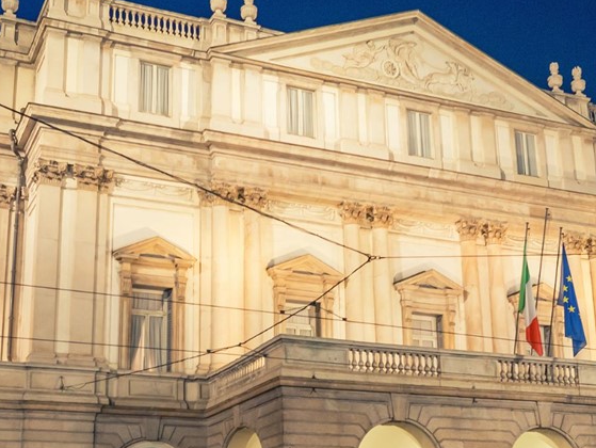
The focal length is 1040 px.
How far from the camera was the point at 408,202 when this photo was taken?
33445 mm

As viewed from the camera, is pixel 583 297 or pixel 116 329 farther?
pixel 583 297

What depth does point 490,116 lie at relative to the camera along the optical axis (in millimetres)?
36095

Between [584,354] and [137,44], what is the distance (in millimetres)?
17524

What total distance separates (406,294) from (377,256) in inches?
65.4

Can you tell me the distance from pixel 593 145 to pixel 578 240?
4094 mm

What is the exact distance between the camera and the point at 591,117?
129ft

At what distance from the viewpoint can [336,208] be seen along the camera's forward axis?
1283 inches

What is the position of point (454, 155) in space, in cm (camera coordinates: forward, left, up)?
(3506, -522, 227)

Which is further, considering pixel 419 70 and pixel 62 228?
pixel 419 70

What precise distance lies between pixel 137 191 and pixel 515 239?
1277 centimetres

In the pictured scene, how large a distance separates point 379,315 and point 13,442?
11.6m

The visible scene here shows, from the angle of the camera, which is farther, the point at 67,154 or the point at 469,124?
the point at 469,124

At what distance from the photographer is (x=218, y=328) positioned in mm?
29680

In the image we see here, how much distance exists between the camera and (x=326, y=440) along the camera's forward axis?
24.2 metres

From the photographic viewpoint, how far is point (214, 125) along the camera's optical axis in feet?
104

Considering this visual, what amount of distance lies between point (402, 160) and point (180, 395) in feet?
35.7

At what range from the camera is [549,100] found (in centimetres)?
3719

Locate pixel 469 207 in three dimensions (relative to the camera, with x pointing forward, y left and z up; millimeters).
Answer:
(34311, -5620, 525)

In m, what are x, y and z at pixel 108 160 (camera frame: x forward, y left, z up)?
(30.28, 5.46, 1.81)

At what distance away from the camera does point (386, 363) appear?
2558cm
